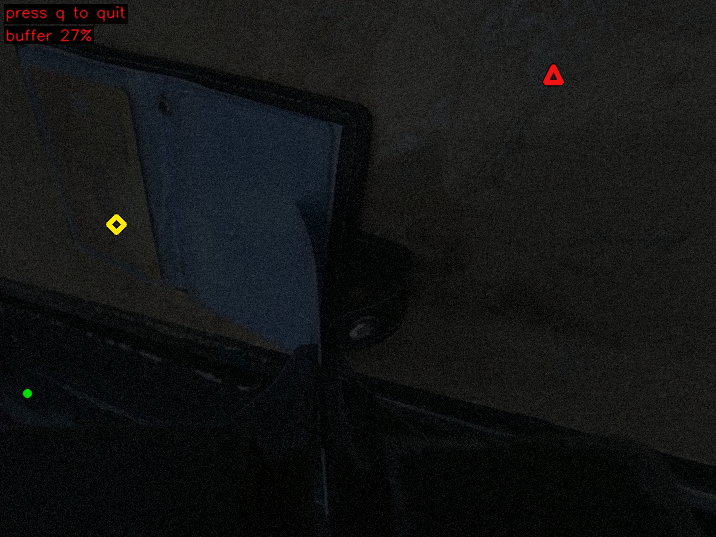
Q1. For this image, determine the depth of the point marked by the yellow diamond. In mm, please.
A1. Close to 208 mm.

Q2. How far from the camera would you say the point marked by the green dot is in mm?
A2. That's 403 mm.

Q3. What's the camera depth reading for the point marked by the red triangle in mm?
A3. 115 mm, roughly.

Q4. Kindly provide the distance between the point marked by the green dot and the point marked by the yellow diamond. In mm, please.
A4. roughly 296 mm

